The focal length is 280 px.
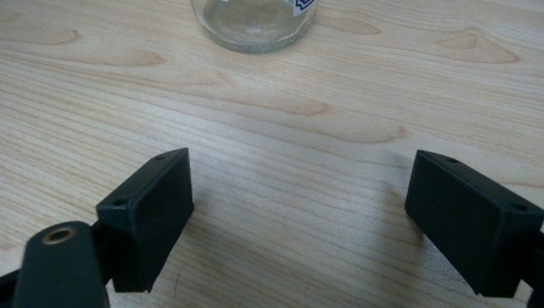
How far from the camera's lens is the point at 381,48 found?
0.14 m

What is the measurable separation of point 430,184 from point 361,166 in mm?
31

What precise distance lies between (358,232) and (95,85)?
0.434 ft

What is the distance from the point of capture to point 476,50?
0.14 metres

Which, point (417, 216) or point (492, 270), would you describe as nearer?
point (492, 270)

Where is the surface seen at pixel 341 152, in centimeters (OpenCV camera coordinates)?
(2.9, -0.1, 11.3)

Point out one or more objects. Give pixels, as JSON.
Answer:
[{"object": "clear bottle", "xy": [257, 22]}]

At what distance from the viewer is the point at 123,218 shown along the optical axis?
0.166ft

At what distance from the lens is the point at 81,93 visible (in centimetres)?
12.8

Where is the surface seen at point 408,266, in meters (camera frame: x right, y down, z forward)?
(0.046, 0.038, 0.093)

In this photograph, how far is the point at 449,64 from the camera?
0.13m

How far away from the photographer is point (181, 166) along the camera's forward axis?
0.07m

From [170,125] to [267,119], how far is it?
42 mm

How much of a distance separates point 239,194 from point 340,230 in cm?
3.9

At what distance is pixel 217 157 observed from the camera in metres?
0.11

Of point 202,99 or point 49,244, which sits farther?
point 202,99

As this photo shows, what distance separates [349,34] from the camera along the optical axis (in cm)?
14.5
